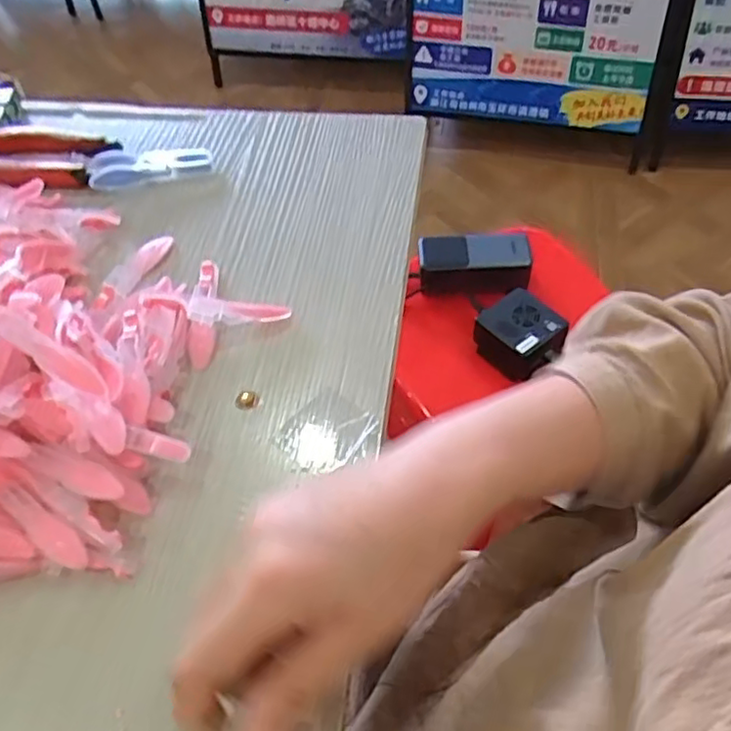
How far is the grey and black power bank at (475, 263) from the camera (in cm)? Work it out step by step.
Edges: (418, 268), (532, 261)
Real size: about 12.8 cm
Apparent size = sqrt((532 - 418)^2 + (268 - 261)^2) = 114 px
Focal length: about 650 px
Distance from the camera = focal length * real size / apparent size = 650 * 12.8 / 114 = 73.0 cm
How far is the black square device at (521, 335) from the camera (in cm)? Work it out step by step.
Edges: (484, 308), (551, 361)
Real size: about 9.1 cm
Apparent size = sqrt((551 - 484)^2 + (361 - 308)^2) = 85 px
Distance from the camera = focal length * real size / apparent size = 650 * 9.1 / 85 = 69.6 cm
